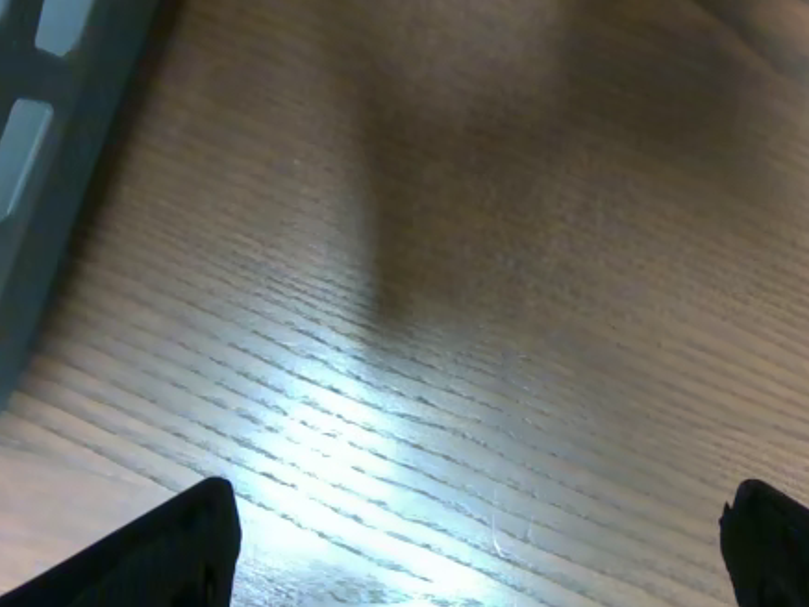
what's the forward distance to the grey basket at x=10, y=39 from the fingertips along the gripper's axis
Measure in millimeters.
52 millimeters
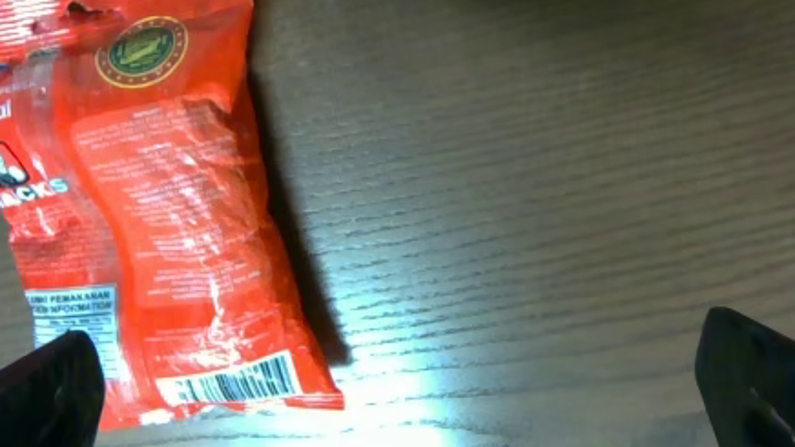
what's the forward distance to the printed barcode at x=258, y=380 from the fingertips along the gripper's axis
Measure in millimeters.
72 millimeters
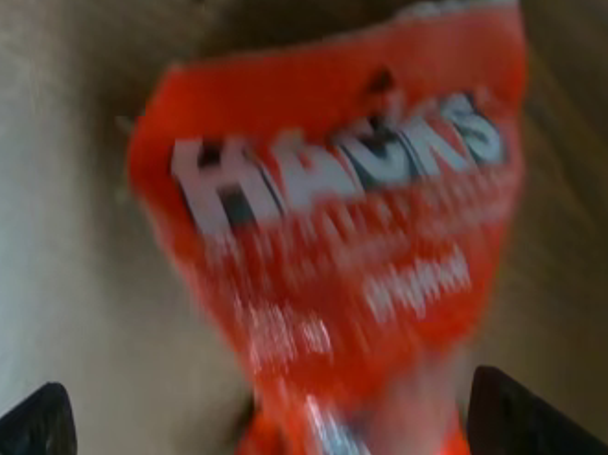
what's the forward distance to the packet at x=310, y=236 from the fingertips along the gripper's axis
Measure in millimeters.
34 millimeters
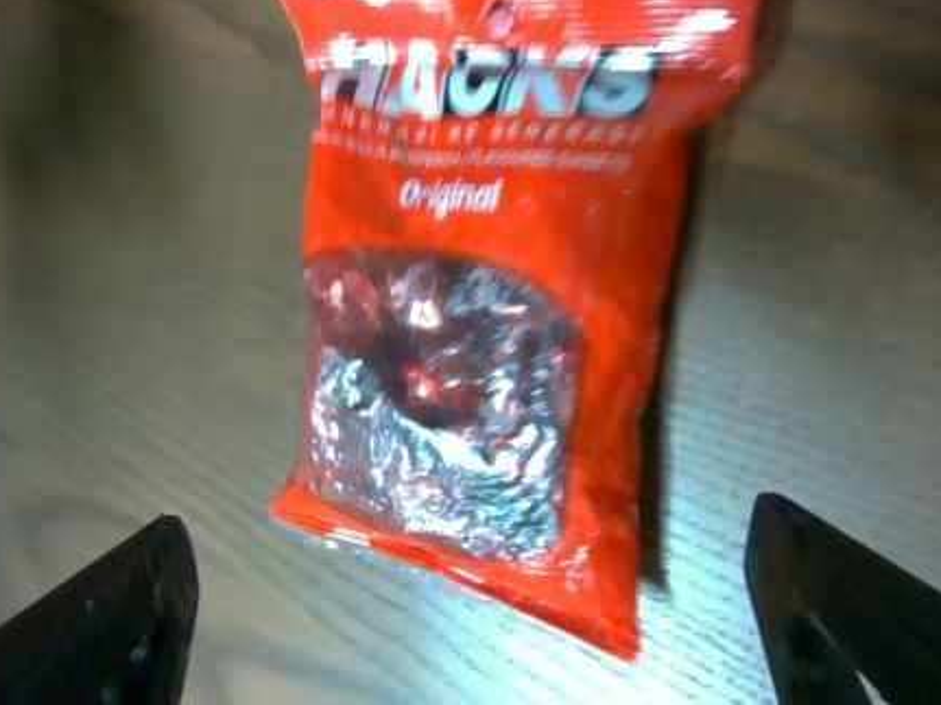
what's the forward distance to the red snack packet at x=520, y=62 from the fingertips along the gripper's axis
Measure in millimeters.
101 millimeters
